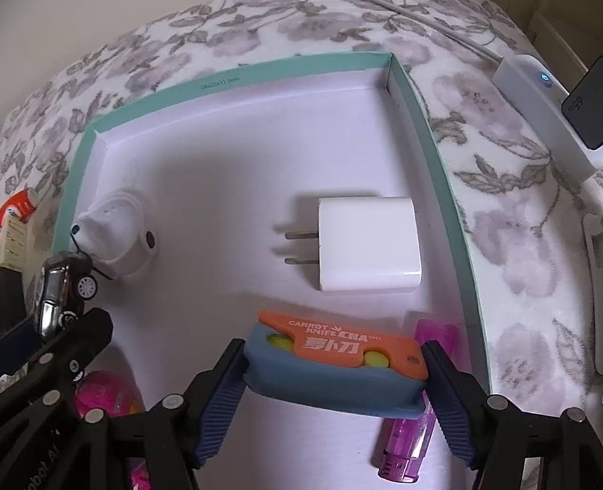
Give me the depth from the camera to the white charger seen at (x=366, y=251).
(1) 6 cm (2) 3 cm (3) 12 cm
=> 3
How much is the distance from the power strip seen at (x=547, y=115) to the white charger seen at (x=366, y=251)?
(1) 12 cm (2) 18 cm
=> 2
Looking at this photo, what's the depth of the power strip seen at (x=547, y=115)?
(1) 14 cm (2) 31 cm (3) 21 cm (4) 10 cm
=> 1
